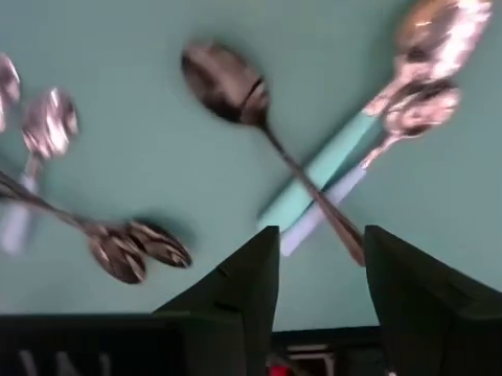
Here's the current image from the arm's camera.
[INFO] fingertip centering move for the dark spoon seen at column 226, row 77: 5.5 cm to the left, then 4.7 cm up.
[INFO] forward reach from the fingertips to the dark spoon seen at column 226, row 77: 12.2 cm.
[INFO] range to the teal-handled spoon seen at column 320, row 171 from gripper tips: 13.4 cm.
